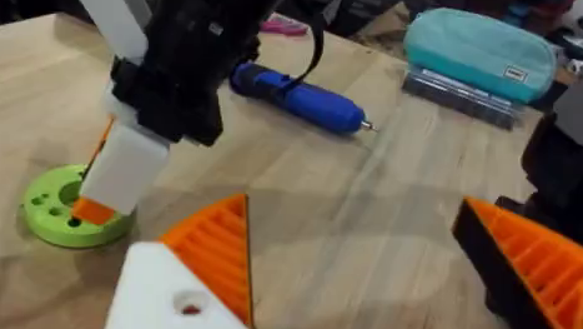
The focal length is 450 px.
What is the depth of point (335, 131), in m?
0.60
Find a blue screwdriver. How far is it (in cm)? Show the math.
Position in the image: (321, 106)
Endpoints: (298, 115), (311, 85)
Span in pixels = sqrt((311 - 298)^2 + (115 - 85)^2) = 33 px
Real span ≈ 4.2 cm
Depth = focal length * real span / span in pixels = 450 * 4.2 / 33 = 57.3 cm
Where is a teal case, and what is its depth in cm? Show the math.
Position in the image: (462, 44)
Endpoints: (410, 25), (552, 78)
Span in pixels = sqrt((552 - 410)^2 + (78 - 25)^2) = 152 px
Real span ≈ 23.9 cm
Depth = focal length * real span / span in pixels = 450 * 23.9 / 152 = 70.8 cm
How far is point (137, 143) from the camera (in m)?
0.27
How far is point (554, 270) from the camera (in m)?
0.13
